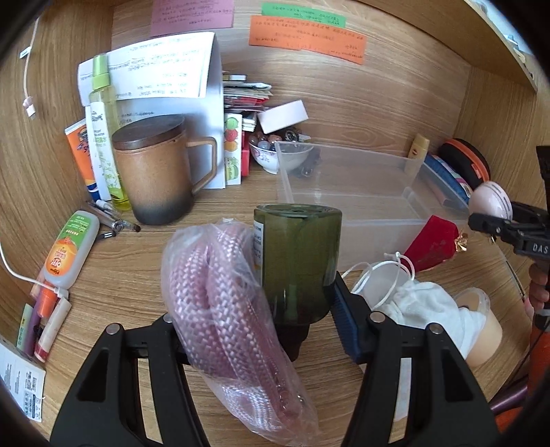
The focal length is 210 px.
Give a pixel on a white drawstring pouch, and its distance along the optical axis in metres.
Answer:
[423,303], 0.104 metres

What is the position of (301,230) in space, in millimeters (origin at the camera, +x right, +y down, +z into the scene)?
(11, 3, 87)

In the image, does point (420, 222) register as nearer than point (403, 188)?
Yes

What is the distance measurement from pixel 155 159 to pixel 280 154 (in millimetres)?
139

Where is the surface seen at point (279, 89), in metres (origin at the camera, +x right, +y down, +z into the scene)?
(0.007, -0.235, 0.320)

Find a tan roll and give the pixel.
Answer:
(485, 333)

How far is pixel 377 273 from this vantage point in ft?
0.569

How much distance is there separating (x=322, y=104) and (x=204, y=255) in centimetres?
37.6

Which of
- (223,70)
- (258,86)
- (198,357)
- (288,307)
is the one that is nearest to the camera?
(198,357)

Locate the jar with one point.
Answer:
(490, 203)

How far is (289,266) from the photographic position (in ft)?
0.288

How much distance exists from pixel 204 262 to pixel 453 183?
0.456 metres

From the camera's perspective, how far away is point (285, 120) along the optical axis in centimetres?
29.1

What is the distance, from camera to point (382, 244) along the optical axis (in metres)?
0.178

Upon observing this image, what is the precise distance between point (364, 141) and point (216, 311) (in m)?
0.444

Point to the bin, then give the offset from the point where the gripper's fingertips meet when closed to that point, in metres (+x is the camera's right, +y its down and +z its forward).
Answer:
(378, 234), offset (0.089, -0.025, 0.035)

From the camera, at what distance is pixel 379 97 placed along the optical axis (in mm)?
334

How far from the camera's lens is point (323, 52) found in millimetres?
274

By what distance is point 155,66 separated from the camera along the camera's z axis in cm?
14.5

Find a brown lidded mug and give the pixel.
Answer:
(155, 172)

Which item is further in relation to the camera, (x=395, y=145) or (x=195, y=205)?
(x=395, y=145)

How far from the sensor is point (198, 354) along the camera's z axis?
6.1cm

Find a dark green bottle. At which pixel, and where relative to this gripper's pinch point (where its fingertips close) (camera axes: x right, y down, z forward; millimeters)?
(299,261), offset (11, -18, -43)
